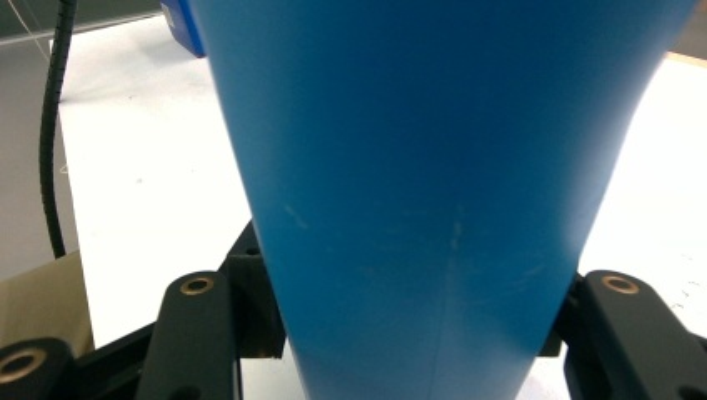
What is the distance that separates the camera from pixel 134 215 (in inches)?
8.68

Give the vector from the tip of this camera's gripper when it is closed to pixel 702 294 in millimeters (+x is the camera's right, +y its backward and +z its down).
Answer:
(152, -53, 35)

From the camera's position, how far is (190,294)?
7.1cm

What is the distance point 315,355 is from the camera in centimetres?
7.3

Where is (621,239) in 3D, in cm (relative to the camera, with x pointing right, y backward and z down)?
(14.3, -19.1, 2.1)

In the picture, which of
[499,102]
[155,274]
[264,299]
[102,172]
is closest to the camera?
[499,102]

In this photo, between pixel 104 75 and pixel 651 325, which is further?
pixel 104 75

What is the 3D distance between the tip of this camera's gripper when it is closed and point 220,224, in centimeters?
13.2

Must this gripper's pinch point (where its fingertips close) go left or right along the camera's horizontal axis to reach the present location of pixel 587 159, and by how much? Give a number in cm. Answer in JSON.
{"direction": "right", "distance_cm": 2.0}

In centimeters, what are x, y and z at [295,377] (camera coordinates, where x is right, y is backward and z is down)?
(-2.3, -14.6, 7.2)

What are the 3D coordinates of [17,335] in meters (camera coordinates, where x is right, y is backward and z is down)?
(-0.282, -0.304, 0.114)

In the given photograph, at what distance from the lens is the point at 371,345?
64 millimetres

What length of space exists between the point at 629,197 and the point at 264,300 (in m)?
0.230

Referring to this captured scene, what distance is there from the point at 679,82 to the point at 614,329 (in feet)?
1.233

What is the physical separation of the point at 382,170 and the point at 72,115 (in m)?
0.385

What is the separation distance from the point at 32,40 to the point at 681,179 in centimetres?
357.5

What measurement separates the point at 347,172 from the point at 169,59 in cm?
45.5

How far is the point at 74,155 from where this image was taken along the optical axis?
0.274 m

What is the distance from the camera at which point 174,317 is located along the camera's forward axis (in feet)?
0.209

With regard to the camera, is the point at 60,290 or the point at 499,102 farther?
the point at 60,290

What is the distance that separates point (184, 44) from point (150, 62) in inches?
1.78

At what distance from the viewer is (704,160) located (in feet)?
0.774

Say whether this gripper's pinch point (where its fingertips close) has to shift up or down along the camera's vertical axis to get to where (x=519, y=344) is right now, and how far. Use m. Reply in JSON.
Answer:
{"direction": "down", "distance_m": 0.019}

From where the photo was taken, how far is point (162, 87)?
35.6 cm

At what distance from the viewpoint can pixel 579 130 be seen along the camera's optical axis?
0.040 metres

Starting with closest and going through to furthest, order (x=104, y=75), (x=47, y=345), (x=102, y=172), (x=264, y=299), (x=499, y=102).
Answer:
(x=499, y=102) < (x=47, y=345) < (x=264, y=299) < (x=102, y=172) < (x=104, y=75)

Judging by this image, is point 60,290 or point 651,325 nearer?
point 651,325
